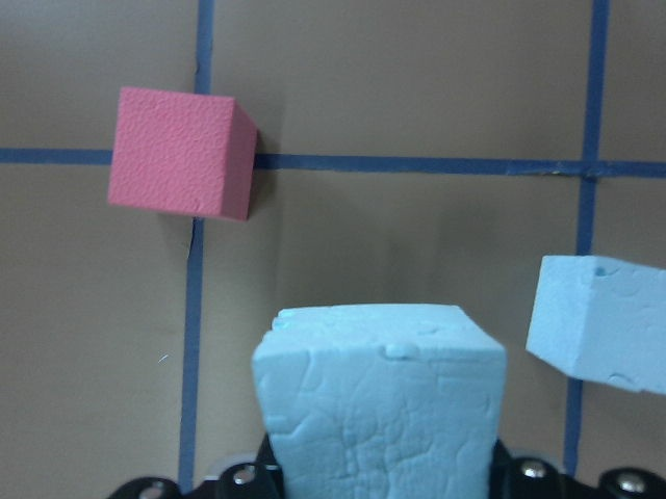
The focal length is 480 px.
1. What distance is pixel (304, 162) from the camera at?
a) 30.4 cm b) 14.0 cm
a
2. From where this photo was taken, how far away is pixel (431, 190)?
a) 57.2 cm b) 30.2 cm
b
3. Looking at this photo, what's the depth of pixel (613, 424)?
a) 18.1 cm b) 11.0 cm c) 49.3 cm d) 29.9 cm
d
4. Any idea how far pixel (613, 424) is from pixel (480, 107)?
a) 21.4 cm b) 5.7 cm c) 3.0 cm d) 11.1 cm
a
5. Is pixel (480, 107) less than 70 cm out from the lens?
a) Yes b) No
a
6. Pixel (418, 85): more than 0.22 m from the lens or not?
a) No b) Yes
b
